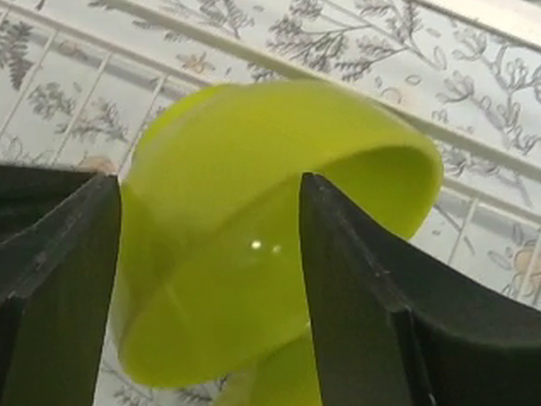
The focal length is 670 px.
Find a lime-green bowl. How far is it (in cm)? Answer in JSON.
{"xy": [207, 212], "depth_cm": 15.6}
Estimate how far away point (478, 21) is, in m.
0.331
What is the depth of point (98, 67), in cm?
33.2
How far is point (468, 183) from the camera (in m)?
0.302
